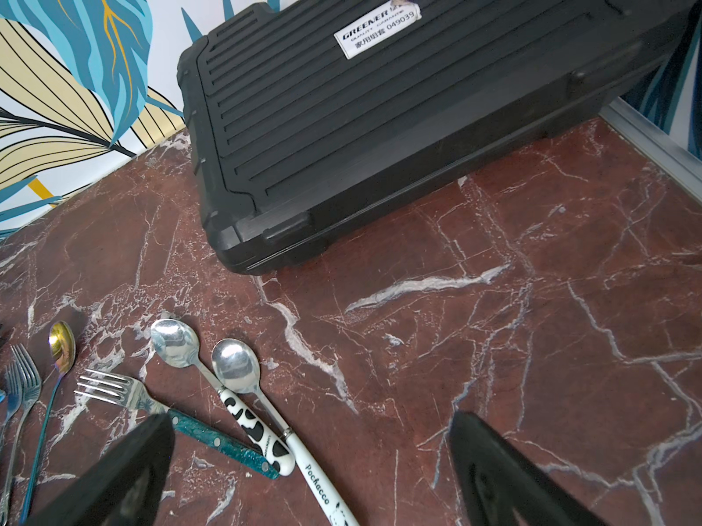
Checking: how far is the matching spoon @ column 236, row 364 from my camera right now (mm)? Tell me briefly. 251 mm or so.
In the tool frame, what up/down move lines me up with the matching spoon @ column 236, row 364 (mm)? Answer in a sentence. Move 99 mm down.
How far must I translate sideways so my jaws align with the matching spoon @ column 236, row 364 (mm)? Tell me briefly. Something like 64 mm left.
